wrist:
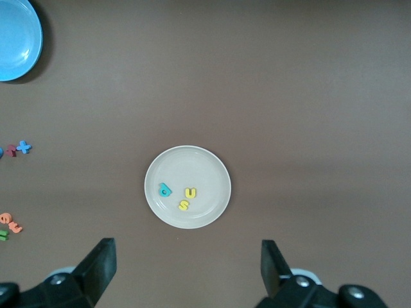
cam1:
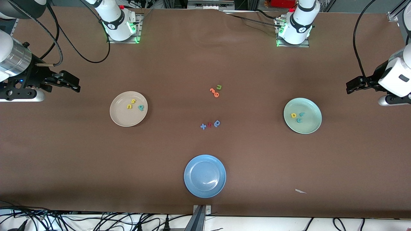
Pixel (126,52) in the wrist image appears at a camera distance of 54.5cm.
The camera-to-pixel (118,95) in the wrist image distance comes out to 56.1cm.
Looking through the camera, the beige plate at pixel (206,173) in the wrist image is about 57.9cm away.
